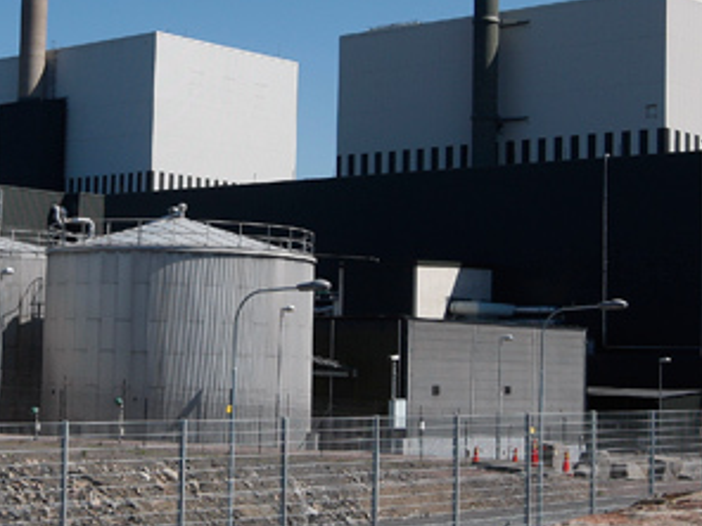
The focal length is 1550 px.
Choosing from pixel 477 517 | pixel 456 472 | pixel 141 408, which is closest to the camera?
pixel 456 472

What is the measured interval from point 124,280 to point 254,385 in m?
5.99

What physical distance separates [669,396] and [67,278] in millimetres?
33342

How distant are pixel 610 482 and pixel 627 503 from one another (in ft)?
9.29

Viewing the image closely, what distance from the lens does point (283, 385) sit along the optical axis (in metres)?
56.8

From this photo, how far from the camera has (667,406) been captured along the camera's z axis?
3054 inches

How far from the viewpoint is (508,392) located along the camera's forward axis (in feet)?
231

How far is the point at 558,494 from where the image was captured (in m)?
35.1

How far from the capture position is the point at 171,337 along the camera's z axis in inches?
2166

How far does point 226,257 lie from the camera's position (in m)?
56.3

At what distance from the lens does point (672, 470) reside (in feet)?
121

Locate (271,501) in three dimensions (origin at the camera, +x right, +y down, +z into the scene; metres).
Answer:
(-1.70, 5.06, 33.29)

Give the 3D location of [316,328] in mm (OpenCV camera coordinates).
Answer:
(-1521, 2841, 68129)

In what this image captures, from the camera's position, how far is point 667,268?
81.0 m

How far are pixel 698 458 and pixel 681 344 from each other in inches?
1760

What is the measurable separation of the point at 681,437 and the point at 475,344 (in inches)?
1385

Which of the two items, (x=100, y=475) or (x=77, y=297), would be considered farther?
(x=77, y=297)

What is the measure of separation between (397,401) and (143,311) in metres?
13.4

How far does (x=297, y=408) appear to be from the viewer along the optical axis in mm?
57213

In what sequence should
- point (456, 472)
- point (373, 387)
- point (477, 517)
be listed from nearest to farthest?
point (456, 472) → point (477, 517) → point (373, 387)

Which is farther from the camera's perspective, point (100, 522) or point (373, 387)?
point (373, 387)

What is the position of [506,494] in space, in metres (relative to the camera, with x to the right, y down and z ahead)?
(3.35, 5.00, 34.30)

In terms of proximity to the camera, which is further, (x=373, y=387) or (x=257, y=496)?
(x=373, y=387)
